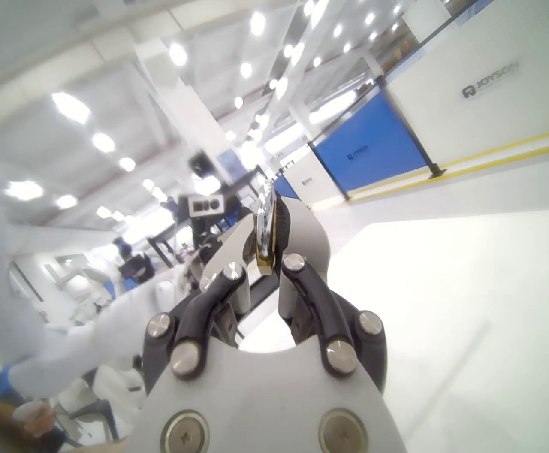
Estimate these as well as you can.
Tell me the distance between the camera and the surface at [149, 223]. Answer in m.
4.99 meters
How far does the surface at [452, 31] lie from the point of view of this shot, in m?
1.31 meters
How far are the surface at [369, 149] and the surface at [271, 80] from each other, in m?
2.79 meters
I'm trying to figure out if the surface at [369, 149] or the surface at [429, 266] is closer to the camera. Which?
The surface at [429, 266]
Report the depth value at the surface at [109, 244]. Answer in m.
4.82 meters
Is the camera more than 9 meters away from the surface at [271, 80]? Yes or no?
No
